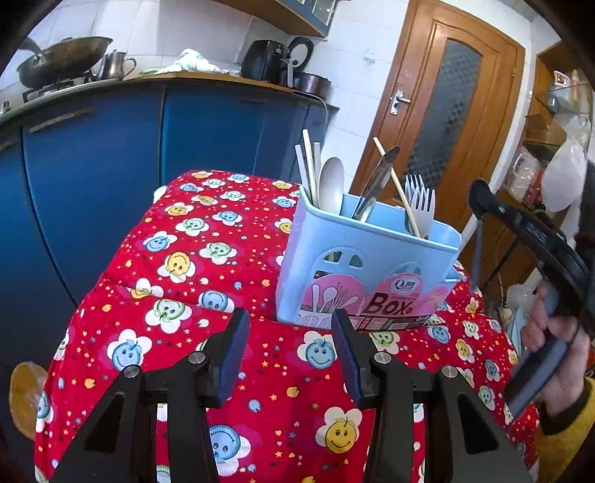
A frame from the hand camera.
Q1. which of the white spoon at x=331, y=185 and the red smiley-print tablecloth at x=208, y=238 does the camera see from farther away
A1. red smiley-print tablecloth

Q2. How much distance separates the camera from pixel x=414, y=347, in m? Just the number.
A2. 0.204

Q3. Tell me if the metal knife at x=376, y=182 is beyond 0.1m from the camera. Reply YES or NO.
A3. YES

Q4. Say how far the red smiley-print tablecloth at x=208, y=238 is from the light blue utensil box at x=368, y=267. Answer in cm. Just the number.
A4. 19.0

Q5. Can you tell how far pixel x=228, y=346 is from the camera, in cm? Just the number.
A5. 8.4

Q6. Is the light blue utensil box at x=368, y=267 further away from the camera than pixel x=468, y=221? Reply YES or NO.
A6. NO

